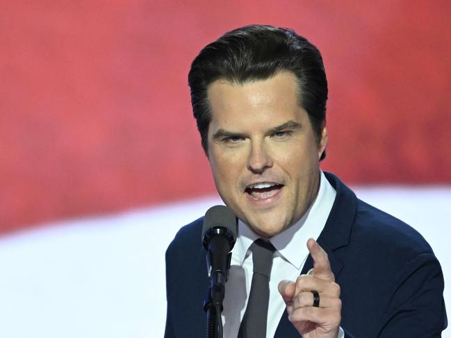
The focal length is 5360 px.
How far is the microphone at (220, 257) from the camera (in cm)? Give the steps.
Opposite edges: (221, 205), (216, 304)
Physical size across the view: about 11.1 cm
Size in pixels = sqrt((221 - 216)^2 + (304 - 205)^2) = 99 px
Distance from the camera = focal length * physical size / size in pixels = 5360 * 11.1 / 99 = 601.0 cm
